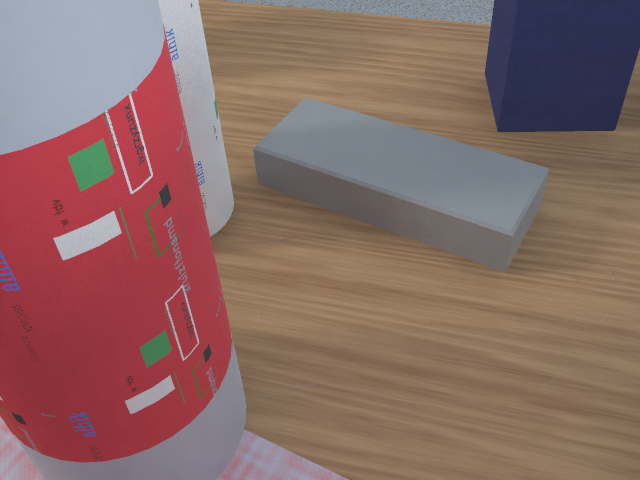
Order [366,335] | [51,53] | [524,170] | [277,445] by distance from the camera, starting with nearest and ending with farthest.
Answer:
[51,53] < [277,445] < [366,335] < [524,170]

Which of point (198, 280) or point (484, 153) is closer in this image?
point (198, 280)

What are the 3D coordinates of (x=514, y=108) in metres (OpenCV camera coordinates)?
(0.099, -0.067, 0.364)

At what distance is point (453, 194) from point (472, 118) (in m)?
0.095

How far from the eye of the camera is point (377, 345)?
28.3 cm

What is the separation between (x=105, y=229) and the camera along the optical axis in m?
0.154

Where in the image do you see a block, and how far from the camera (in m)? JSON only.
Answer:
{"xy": [404, 180], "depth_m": 0.315}

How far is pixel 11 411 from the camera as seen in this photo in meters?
0.195

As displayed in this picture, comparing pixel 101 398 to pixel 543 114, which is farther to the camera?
pixel 543 114

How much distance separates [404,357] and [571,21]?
17.6 centimetres

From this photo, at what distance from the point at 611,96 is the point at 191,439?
0.870 feet

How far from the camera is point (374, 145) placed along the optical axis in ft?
1.093

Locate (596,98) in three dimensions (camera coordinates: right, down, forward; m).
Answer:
(0.138, -0.071, 0.358)

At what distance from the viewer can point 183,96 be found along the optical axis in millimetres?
272

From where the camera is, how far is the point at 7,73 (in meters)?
0.122

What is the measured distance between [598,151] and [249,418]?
0.222m

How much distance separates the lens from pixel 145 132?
15.2cm

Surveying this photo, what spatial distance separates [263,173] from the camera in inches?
13.61
